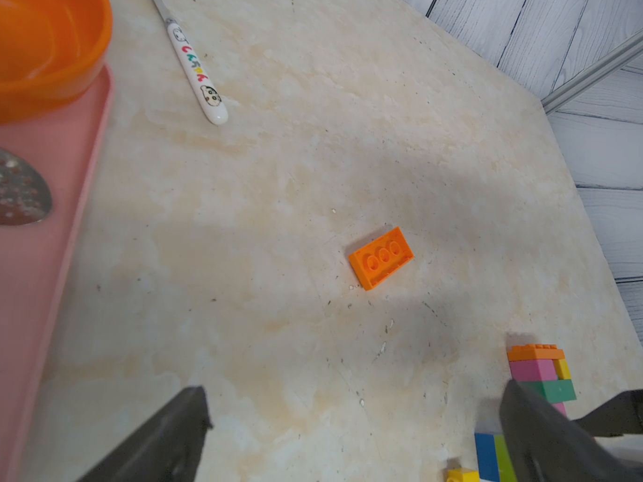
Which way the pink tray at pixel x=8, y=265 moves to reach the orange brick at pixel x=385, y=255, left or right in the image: right.
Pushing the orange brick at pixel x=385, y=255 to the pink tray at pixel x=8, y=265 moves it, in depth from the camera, closer
